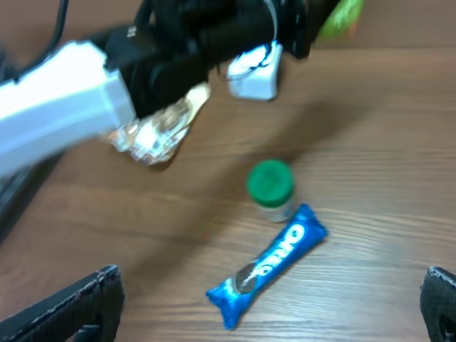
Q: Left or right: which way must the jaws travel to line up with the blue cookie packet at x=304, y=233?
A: right
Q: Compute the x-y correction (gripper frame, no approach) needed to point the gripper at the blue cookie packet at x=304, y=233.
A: right 1.8 inches; down 7.5 inches
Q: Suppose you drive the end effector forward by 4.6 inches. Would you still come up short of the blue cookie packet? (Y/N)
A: Y
